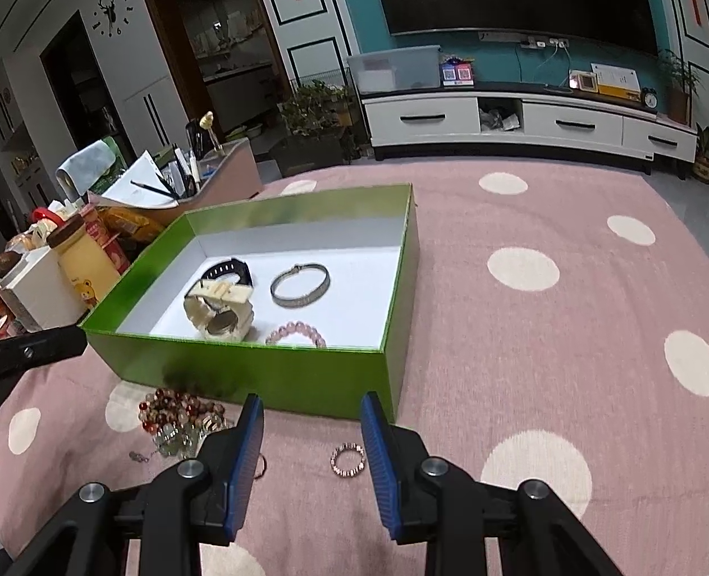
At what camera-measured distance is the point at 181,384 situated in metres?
0.24

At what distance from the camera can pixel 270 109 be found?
3474mm

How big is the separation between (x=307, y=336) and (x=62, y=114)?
4.06 metres

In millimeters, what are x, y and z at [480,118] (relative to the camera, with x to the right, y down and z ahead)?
(675, -887, 1573)

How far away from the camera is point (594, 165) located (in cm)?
149.5

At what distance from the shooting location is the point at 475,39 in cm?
150.2

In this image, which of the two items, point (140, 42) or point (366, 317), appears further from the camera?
point (140, 42)

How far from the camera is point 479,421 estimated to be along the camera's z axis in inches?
7.82

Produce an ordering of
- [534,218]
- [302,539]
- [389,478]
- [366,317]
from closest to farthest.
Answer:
[389,478], [302,539], [366,317], [534,218]

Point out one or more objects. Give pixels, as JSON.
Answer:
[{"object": "beaded ring", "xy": [348, 460]}]

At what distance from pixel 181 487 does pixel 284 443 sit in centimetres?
16.0

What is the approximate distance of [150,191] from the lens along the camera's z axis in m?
0.44

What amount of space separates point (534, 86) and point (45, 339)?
214.6 centimetres

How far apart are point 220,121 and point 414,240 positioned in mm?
3146

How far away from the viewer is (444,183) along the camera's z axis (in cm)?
47.1

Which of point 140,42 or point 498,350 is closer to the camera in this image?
point 498,350

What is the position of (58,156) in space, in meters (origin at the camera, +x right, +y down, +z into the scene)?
(-2.932, -1.450, 2.359)

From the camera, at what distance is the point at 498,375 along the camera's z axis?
0.728 feet
